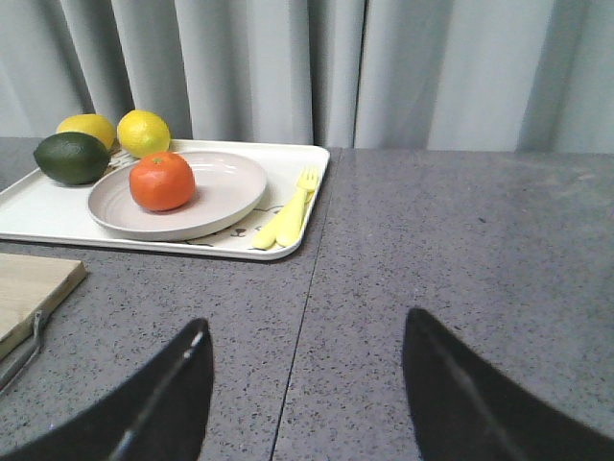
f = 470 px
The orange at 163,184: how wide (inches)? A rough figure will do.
3 inches
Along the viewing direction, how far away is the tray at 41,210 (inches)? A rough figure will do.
22 inches
